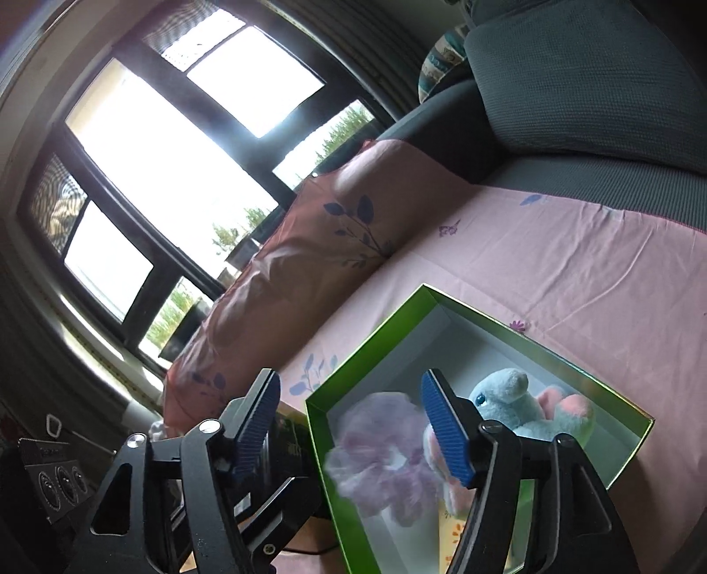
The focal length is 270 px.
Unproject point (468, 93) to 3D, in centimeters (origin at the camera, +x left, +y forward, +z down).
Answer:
(-31.3, 51.7, -55.6)

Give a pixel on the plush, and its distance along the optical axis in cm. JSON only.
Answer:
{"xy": [517, 409], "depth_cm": 14.5}

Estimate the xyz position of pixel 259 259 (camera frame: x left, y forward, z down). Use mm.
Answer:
(236, 667, -109)

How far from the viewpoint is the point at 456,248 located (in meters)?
0.43

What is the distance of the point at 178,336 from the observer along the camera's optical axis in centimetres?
132.0

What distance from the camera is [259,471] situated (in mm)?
190

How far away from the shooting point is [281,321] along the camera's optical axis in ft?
2.05

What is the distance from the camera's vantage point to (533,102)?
33.6 centimetres

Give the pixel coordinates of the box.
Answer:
(471, 330)

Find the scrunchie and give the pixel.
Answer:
(380, 459)

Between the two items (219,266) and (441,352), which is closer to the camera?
(441,352)

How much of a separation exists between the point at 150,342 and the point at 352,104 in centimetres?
173.7

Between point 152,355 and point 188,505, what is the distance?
5.610ft

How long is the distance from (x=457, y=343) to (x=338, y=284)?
35.3cm

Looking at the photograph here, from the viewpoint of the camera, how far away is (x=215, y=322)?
26.26 inches

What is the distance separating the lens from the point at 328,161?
122.5 cm

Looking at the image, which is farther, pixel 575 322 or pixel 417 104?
pixel 417 104

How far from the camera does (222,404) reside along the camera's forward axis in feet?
2.29

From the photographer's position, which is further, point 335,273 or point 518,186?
point 335,273

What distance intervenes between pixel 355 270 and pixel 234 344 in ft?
1.16
